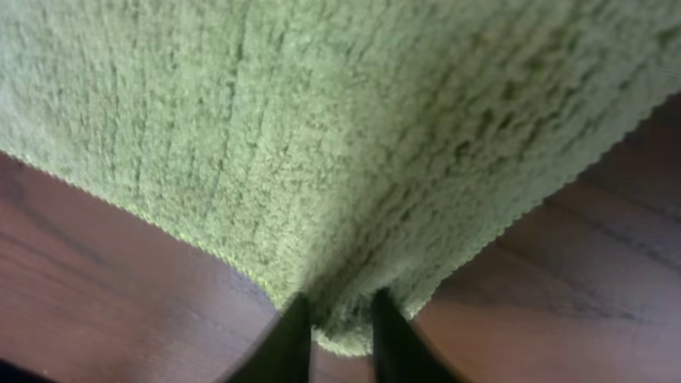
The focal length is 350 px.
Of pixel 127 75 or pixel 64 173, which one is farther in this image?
pixel 64 173

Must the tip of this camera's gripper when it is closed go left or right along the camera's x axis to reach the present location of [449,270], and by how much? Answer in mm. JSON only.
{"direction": "right", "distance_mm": 28}

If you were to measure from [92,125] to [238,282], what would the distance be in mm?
64

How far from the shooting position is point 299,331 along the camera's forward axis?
0.236 feet

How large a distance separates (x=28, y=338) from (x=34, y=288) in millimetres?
55

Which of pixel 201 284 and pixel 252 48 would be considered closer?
pixel 252 48

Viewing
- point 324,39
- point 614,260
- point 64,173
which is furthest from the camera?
point 64,173

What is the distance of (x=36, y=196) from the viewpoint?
12.0cm

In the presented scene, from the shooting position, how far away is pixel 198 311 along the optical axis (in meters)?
0.133

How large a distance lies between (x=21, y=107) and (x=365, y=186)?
93mm

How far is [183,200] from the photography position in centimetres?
9.8

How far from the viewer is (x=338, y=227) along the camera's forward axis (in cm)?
8.3

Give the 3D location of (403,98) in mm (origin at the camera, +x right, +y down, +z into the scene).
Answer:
(12, -16, 62)

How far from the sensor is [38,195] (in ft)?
0.391

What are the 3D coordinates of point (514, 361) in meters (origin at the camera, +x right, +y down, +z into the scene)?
(0.056, 0.054, 0.107)

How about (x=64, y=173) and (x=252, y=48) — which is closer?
(x=252, y=48)

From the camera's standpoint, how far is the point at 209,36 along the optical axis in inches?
2.64

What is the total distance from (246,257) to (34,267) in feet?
0.357

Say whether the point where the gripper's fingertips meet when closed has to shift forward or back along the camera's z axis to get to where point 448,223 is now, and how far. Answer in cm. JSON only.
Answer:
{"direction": "back", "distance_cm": 2.1}

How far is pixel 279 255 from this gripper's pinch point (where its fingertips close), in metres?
0.023

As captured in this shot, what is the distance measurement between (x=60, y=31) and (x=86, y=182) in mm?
45

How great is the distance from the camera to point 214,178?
0.090 m

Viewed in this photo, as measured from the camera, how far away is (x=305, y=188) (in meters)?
0.082

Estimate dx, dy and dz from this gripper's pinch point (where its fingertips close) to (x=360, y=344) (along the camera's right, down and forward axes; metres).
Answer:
(0.007, 0.009, 0.004)

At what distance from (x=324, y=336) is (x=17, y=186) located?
4.65 inches

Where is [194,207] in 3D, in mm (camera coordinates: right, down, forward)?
(-41, 5, 98)

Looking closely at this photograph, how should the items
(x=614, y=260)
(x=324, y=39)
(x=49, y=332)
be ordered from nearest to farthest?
(x=324, y=39), (x=614, y=260), (x=49, y=332)
